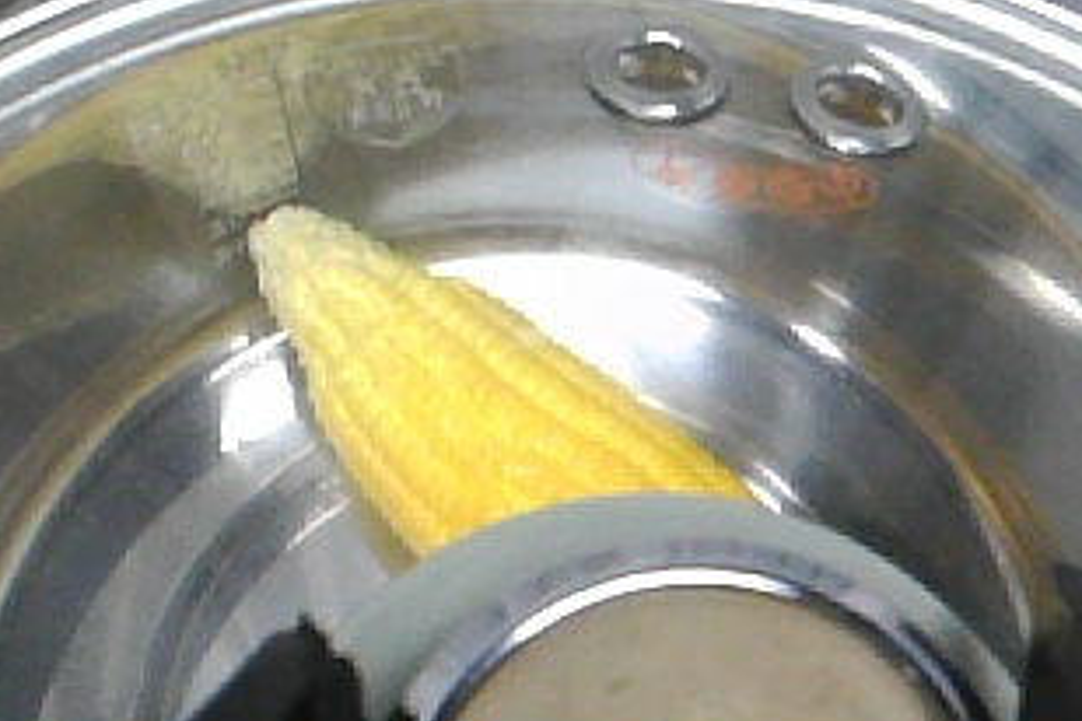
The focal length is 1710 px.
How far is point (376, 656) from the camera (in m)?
0.121
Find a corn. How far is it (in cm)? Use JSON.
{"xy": [463, 421], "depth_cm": 27.9}
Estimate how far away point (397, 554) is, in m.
0.315
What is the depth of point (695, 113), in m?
0.268
